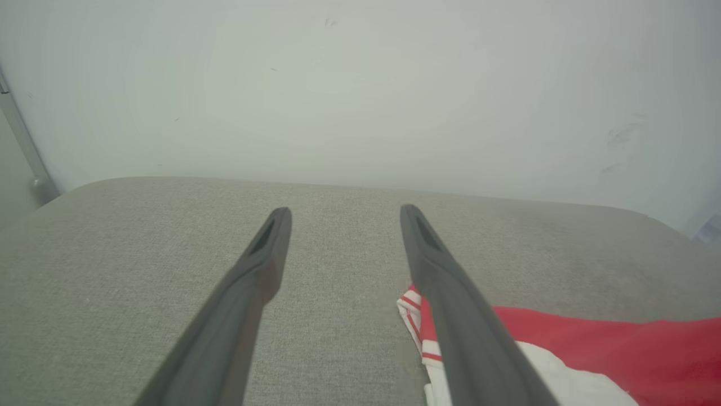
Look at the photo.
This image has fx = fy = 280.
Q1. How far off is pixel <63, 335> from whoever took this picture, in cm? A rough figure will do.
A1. Roughly 21 cm from the viewpoint.

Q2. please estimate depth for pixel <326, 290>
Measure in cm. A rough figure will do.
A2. Maybe 28 cm.

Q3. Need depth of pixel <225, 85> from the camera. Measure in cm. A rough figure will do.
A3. 56 cm.

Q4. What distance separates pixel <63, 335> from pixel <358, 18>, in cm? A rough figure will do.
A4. It's about 59 cm.

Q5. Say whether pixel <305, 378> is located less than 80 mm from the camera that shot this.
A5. no

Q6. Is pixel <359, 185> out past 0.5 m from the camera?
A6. yes

